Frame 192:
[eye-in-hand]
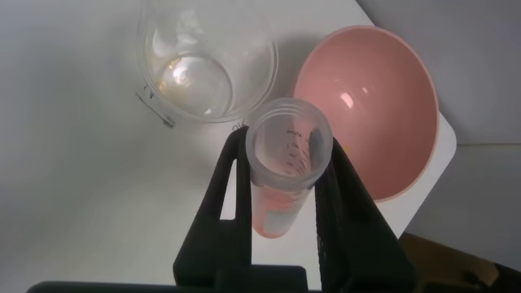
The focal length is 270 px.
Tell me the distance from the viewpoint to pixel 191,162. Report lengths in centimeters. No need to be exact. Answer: 25
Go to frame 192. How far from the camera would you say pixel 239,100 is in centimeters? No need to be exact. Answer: 26
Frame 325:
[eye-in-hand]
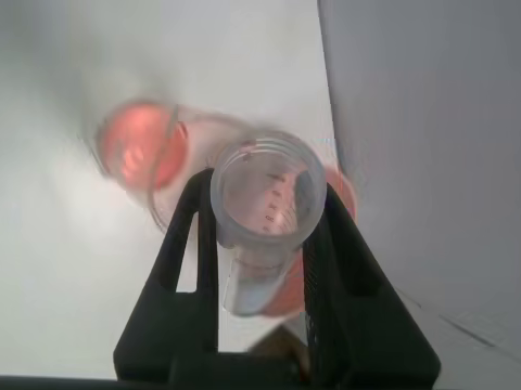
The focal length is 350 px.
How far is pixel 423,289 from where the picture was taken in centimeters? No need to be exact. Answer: 44
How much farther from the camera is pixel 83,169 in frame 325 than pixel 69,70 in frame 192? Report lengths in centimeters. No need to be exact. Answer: 4
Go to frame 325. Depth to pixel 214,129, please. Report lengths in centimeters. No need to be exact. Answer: 32
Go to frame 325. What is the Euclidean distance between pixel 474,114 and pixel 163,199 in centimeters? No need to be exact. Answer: 26
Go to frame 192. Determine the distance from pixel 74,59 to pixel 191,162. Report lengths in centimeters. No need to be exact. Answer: 13
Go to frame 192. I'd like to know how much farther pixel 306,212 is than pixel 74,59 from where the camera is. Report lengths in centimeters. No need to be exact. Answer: 7
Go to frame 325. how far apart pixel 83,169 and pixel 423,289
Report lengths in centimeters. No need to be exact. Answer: 40
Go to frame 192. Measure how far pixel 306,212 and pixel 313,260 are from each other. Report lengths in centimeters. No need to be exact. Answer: 5
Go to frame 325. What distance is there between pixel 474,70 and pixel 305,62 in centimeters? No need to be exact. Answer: 15
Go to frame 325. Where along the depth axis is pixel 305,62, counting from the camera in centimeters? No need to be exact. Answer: 36
